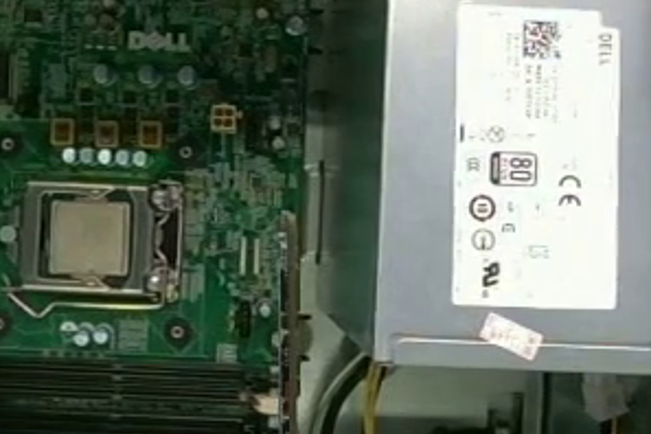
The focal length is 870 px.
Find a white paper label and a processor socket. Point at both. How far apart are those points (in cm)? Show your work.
White paper label: at (535, 71), depth ≈ 22.6 cm
Processor socket: at (97, 237), depth ≈ 35.8 cm
Difference across the image ≈ 14.4 cm
Depth difference = 35.8 - 22.6 = 13.2 cm
Total distance = √(difference across the image² + depth difference²) = √(14.4² + 13.2²) = 19.5 cm
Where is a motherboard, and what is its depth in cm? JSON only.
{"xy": [9, 253], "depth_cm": 35.9}
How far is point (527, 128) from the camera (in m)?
0.225
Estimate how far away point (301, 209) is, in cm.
36.7
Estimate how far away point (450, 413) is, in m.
0.371
